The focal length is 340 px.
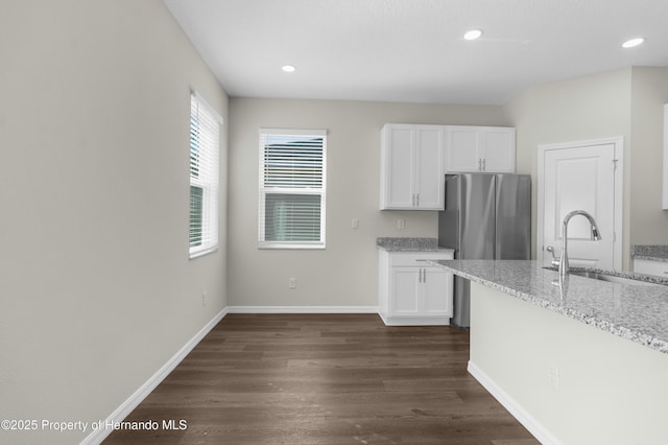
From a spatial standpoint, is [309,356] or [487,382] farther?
[309,356]

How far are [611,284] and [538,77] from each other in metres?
3.00

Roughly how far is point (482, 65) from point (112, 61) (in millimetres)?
3201

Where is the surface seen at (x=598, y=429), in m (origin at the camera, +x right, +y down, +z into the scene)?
(1.19, 0.94, 1.53)

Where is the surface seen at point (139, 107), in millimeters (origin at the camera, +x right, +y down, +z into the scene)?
(-1233, -731, 2152)

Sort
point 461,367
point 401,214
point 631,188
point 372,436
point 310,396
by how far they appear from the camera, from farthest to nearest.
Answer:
point 401,214, point 631,188, point 461,367, point 310,396, point 372,436

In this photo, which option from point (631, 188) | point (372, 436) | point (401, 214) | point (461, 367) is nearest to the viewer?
point (372, 436)

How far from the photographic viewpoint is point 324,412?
84.4 inches

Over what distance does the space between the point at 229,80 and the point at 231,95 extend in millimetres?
463

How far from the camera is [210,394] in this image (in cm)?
233

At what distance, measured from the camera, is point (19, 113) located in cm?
129

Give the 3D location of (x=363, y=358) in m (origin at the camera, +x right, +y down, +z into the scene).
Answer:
(0.26, 1.19, 2.96)

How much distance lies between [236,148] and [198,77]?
1.20 m

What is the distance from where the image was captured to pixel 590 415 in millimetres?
1576

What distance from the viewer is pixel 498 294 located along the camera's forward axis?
2.37 m

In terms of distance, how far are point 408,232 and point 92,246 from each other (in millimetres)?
3517

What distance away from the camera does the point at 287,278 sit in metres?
4.39

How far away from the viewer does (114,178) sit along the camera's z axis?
188cm

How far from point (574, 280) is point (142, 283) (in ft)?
8.16

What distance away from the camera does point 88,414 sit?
1.70 m

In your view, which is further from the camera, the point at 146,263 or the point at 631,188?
the point at 631,188

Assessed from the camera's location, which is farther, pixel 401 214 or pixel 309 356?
pixel 401 214

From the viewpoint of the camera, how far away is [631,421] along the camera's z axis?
4.50 feet
